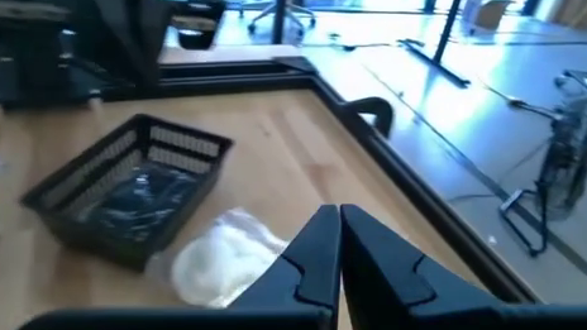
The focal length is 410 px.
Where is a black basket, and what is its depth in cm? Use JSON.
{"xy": [177, 147], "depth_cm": 42.7}
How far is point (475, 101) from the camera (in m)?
2.74
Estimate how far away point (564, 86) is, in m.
3.08
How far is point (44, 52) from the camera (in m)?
0.48
